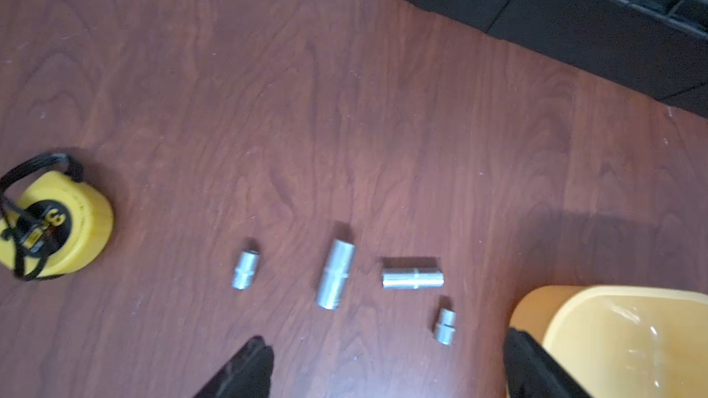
If you want to line up with the yellow tape measure, is it a left or a right move?
Answer:
Left.
